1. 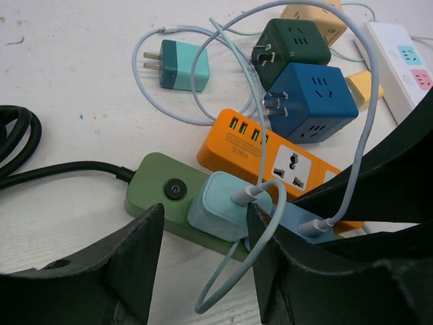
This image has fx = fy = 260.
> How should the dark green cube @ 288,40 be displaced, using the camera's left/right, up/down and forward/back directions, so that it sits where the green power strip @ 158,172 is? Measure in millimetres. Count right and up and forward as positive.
(-111, -126, -65)
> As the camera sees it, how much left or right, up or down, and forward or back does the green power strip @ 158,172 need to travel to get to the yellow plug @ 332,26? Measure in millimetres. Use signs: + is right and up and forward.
(174, 165, 111)
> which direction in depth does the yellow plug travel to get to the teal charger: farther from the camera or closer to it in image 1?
closer
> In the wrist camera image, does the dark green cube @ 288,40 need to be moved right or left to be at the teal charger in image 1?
left
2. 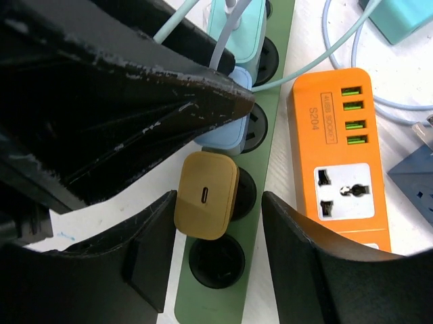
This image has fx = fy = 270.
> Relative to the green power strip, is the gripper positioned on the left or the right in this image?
right
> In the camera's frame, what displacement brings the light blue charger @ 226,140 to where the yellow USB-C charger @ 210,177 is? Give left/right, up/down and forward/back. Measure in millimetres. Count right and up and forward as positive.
(-8, -18, 1)
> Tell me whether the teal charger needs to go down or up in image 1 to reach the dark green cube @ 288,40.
up
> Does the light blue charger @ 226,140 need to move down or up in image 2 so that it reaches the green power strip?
down
